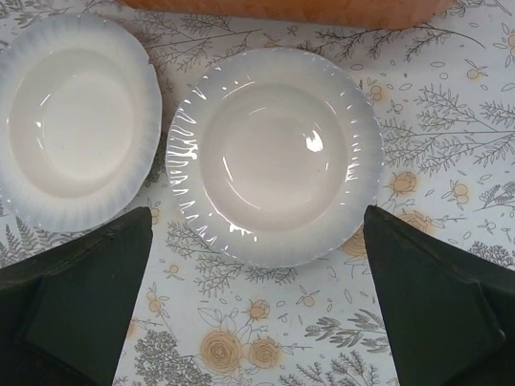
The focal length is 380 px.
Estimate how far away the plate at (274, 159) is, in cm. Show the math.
Physical size ≈ 18.0 cm
Edge pixels: (234, 55), (315, 257)
Size in the image = √((315 − 234)² + (257 − 55)²) = 218 px
Depth = focal length × physical size / size in the image = 380 × 18.0 / 218 = 31.4 cm
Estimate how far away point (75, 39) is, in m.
0.359
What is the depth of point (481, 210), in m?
0.304
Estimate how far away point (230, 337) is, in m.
0.348
